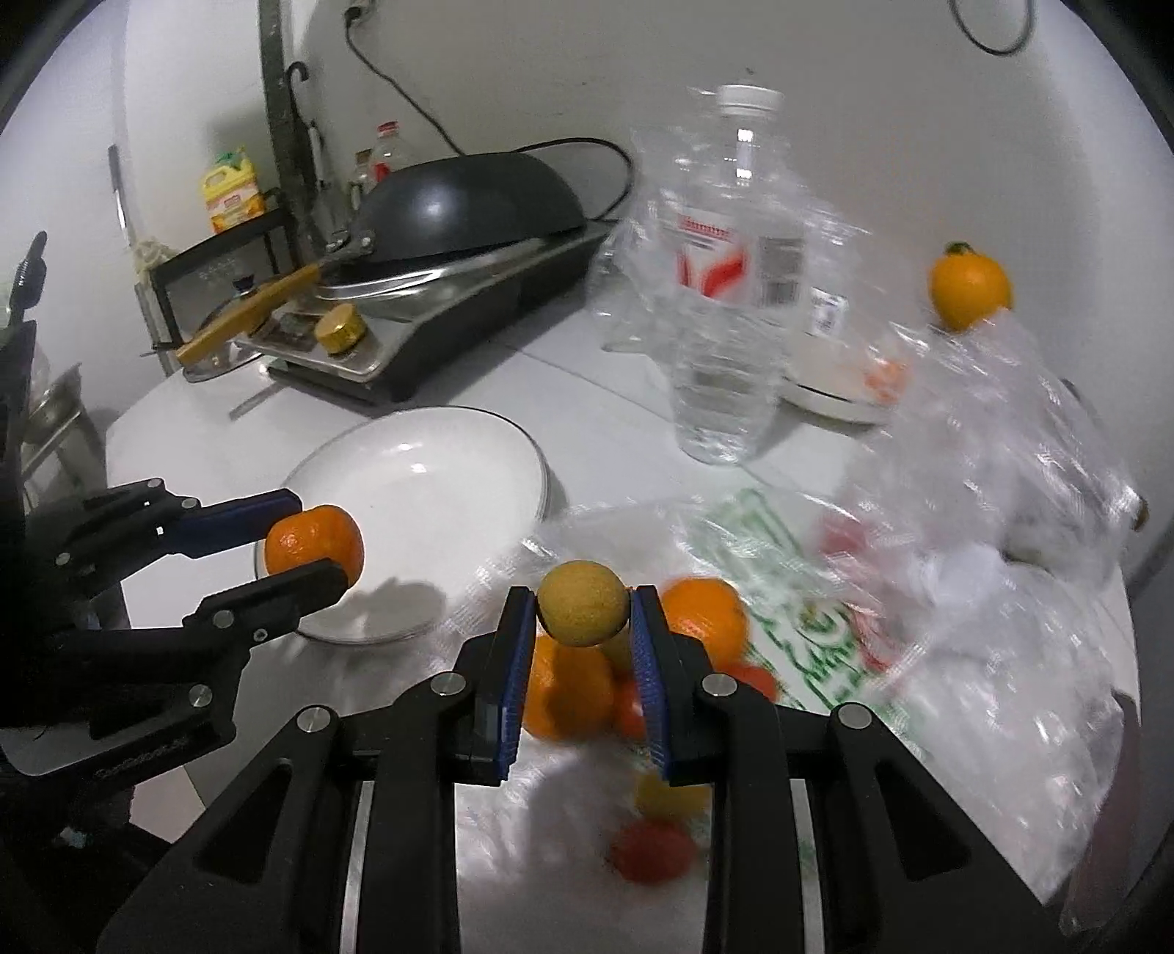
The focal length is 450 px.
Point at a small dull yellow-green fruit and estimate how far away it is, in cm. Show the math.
Pixel: (580, 594)
Opposite edges: (538, 603), (628, 603)
Apparent size = 628 − 538 = 90 px
Real size ≈ 2.4 cm
Depth = focal length × real size / apparent size = 450 × 2.4 / 90 = 12.0 cm
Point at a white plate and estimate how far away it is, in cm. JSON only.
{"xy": [442, 488], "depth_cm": 27.1}
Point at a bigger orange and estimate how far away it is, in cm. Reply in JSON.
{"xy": [323, 531], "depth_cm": 14.2}
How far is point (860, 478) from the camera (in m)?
0.192
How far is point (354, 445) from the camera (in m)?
0.281
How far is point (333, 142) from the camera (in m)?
0.697
